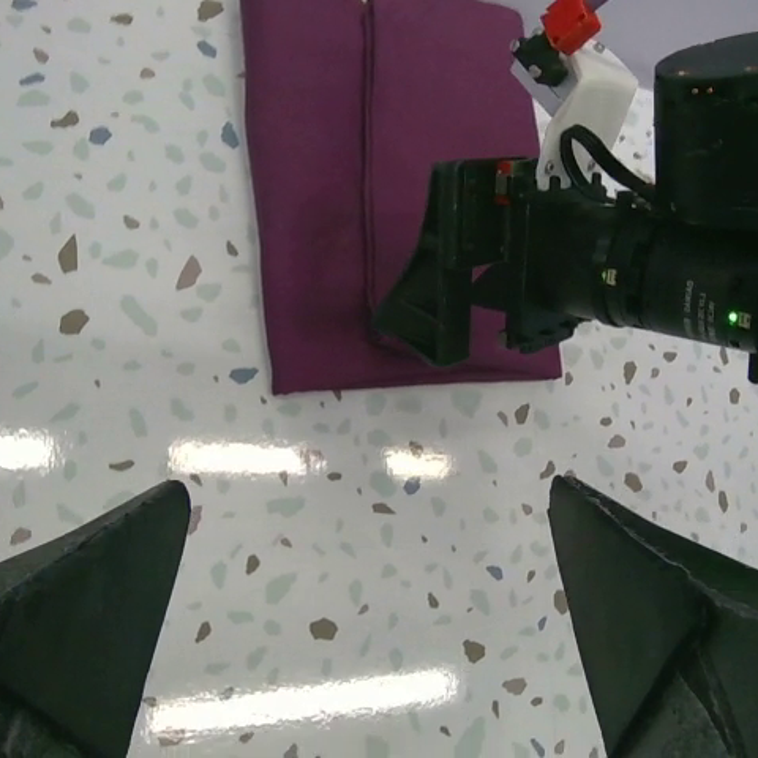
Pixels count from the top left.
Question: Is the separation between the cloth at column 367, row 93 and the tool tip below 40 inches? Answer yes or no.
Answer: Yes

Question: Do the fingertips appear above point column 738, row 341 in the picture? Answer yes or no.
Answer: No

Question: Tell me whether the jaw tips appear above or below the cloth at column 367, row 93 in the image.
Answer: Below

